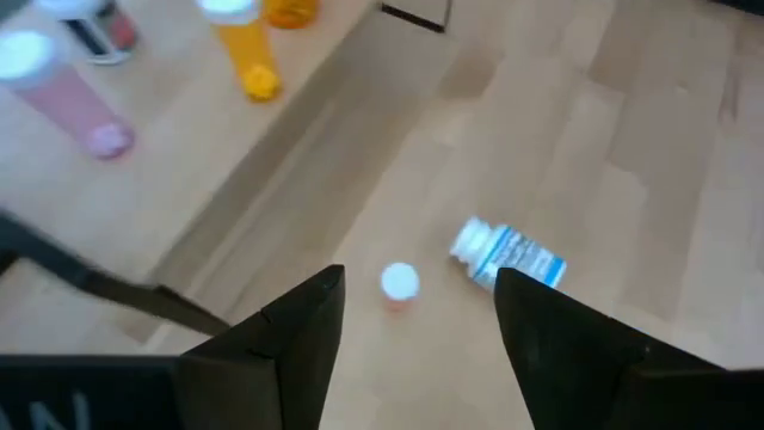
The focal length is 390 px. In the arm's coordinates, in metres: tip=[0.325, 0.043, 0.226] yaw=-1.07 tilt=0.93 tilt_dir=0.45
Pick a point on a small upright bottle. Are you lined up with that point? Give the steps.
Small upright bottle: at (400, 283)
Where the gripper would land if it went straight down: (382, 402)
Error right in the picture ≈ 0.008 m
Error up in the picture ≈ 0.066 m
Picture right, in the arm's axes = (cos(yaw), sin(yaw)) = (cos(-1.07), sin(-1.07)) = (0.480, -0.877)
Picture up, in the arm's axes = (-sin(yaw), cos(yaw)) = (0.877, 0.480)
Move = error right × picture right + error up × picture up = 0.008 × (0.480, -0.877) + 0.066 × (0.877, 0.480) = (0.062, 0.025) m
New position = tip + move = (0.325, 0.043) + (0.062, 0.025) = (0.387, 0.068) m
Distance to move = √(0.062² + 0.025²) = 0.067 m
Lined up (within 0.02 m)? 0.067 ≥ 0.02, so no
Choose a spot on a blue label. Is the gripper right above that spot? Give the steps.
Blue label: at (512, 256)
Where the gripper would land if it went straight down: (382, 402)
Error right in the picture ≈ 0.099 m
Error up in the picture ≈ 0.097 m
Picture right, in the arm's axes = (cos(yaw), sin(yaw)) = (cos(-1.07), sin(-1.07)) = (0.480, -0.877)
Picture up, in the arm's axes = (-sin(yaw), cos(yaw)) = (0.877, 0.480)
Move = error right × picture right + error up × picture up = 0.099 × (0.480, -0.877) + 0.097 × (0.877, 0.480) = (0.133, -0.040) m
New position = tip + move = (0.325, 0.043) + (0.133, -0.040) = (0.458, 0.003) m
Distance to move = √(0.133² + (-0.040)²) = 0.139 m
Lined up (within 0.02 m)? 0.139 ≥ 0.02, so no
